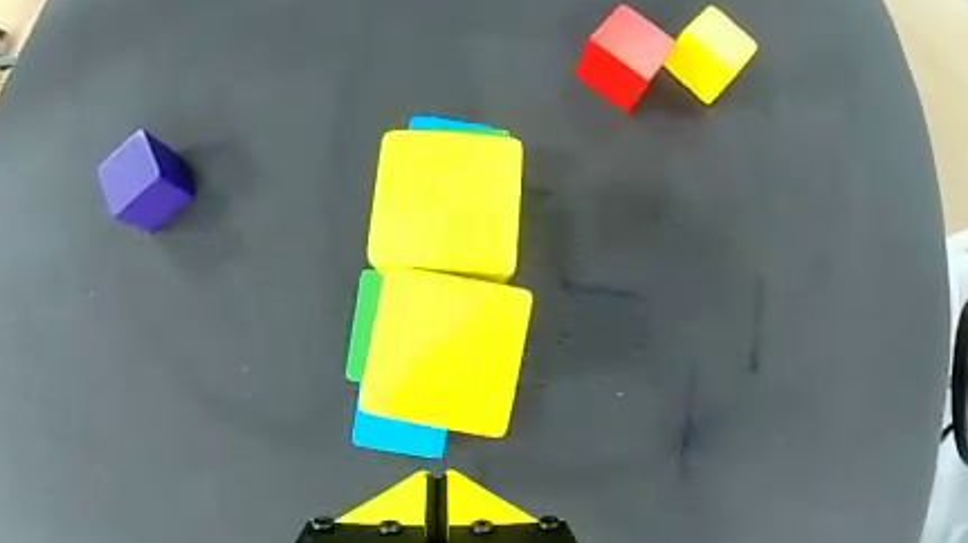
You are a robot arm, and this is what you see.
The real width of the top yellow cube at (x=448, y=185) is roughly 3 centimetres.
In this image, the depth of the red cube at (x=627, y=50) is roughly 16 centimetres.
Looking through the camera, the purple cube at (x=149, y=185) is about 16 centimetres away.
